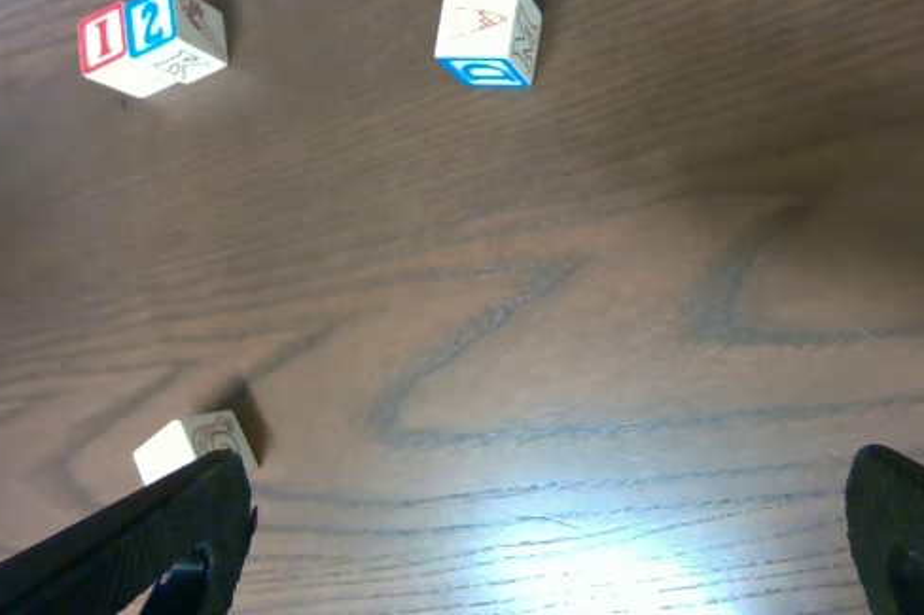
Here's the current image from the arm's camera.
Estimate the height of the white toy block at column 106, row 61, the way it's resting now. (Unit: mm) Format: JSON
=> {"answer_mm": 30}
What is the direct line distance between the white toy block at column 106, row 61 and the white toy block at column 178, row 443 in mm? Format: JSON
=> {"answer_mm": 180}
